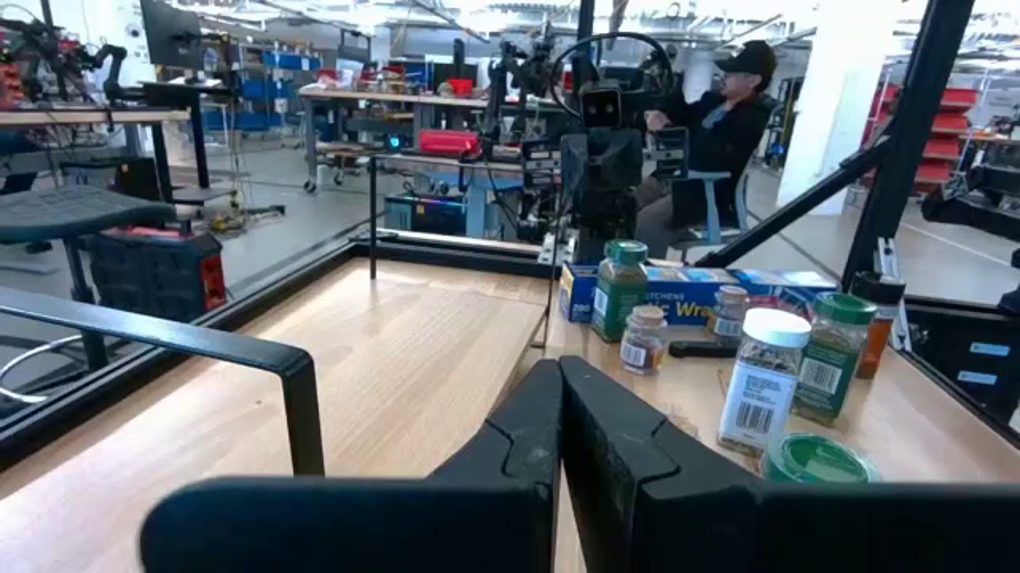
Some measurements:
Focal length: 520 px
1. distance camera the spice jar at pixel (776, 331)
approximately 36.4 cm
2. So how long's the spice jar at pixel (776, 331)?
approximately 11.2 cm
